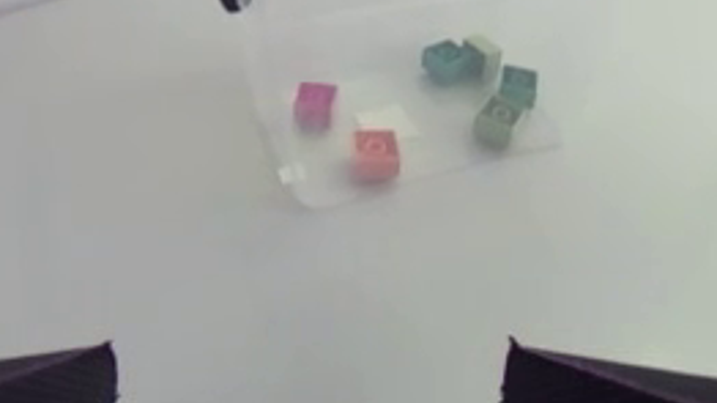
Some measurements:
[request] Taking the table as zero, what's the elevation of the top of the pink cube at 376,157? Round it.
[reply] 5 centimeters
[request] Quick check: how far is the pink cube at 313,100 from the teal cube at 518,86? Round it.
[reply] 15 centimeters
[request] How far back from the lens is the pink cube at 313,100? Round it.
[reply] 35 centimeters
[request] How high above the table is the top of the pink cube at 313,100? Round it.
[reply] 11 centimeters
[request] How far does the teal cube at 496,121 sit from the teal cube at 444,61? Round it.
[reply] 9 centimeters
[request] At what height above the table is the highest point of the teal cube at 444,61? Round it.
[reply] 12 centimeters
